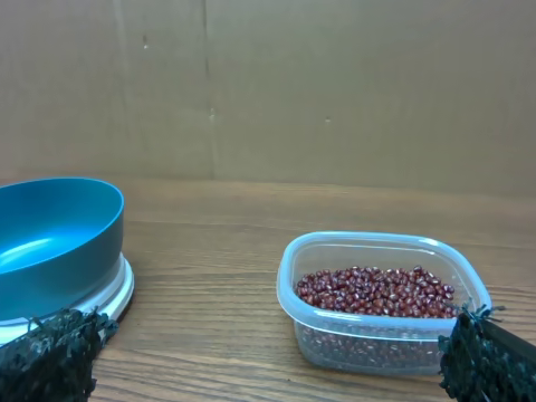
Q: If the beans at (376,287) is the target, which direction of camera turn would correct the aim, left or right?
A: right
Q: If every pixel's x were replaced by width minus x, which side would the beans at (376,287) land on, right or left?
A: left
